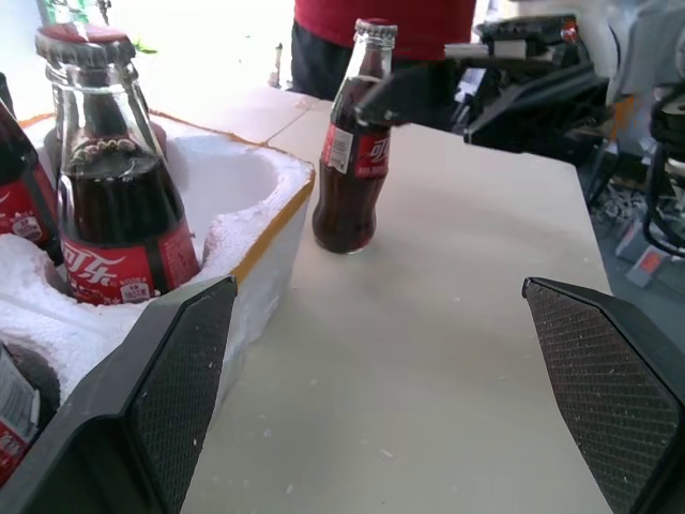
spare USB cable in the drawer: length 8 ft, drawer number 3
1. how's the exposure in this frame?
The background at the top left is blown out, but the table is still clear.
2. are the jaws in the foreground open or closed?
They're open, with a wide gap between them.
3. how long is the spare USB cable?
8 ft
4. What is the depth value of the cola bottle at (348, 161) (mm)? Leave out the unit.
313
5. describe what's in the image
A wrist-level view of a pale table with glass bottles of dark soda with red labels, some in a white foam box, and another robot arm reaching in near the one on the table.
